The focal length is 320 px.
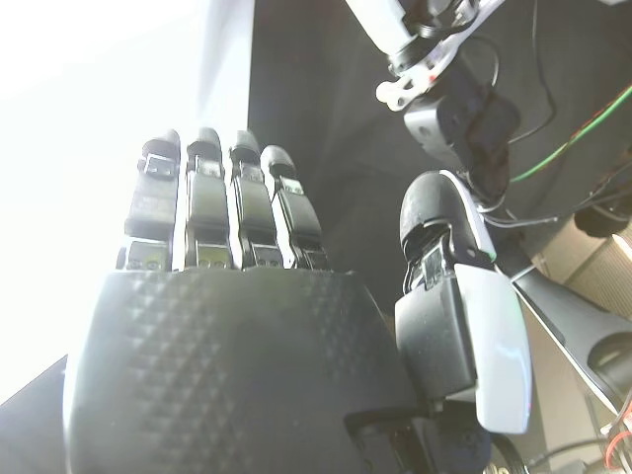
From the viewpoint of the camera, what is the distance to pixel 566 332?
19.15 inches

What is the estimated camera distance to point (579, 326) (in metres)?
0.480
